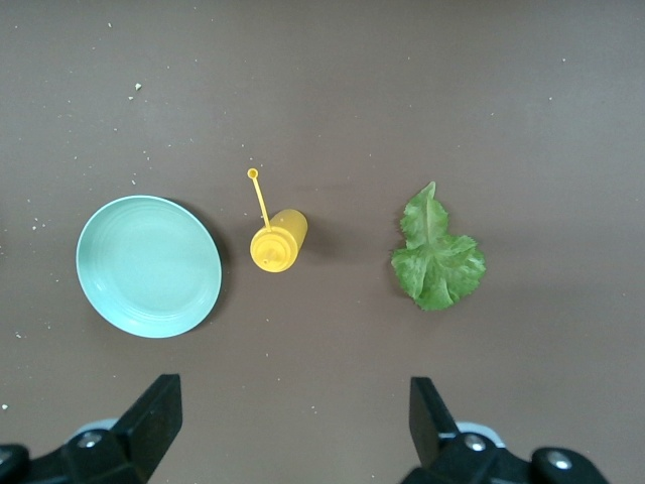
Input: How far away from the viewer does the mint-green plate @ (x=148, y=265) sit in meters?
Output: 0.540 m
Input: Calculate the distance from the lettuce leaf @ (x=436, y=253) to the yellow squeeze bottle @ (x=277, y=242). Use meters.
Output: 0.240 m
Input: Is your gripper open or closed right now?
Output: It's open.
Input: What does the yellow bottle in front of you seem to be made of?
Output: Plastic.
Input: Please compute the straight-line distance between the mint-green plate @ (x=148, y=265) and the spot at (x=624, y=266). Use meters.
Output: 0.652 m
Input: Depth-wise, the yellow squeeze bottle @ (x=277, y=242) or the lettuce leaf @ (x=436, y=253): which comes first?
Output: the yellow squeeze bottle
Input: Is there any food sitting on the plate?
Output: No, it's empty.
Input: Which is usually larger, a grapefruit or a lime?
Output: A grapefruit.
